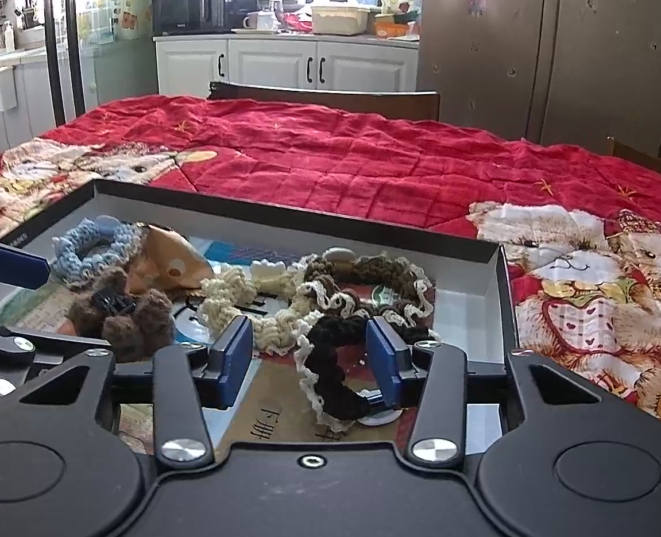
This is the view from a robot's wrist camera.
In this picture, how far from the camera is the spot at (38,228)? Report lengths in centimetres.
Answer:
26.6
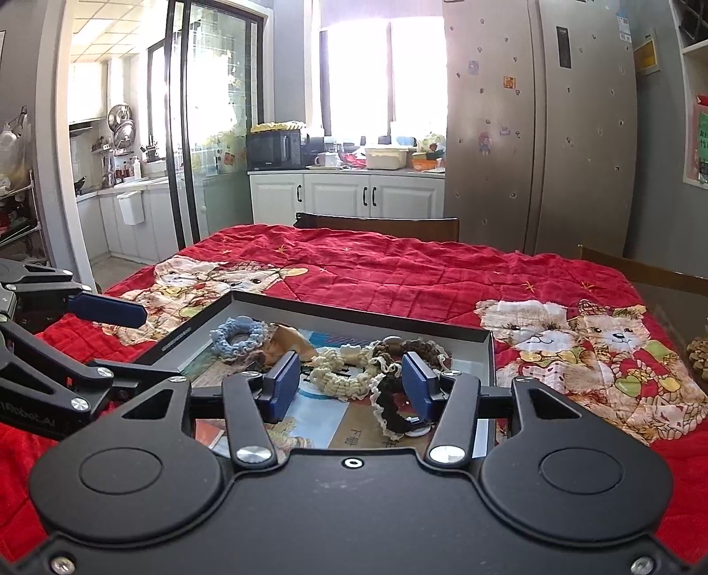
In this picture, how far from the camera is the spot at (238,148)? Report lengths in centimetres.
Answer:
220.8
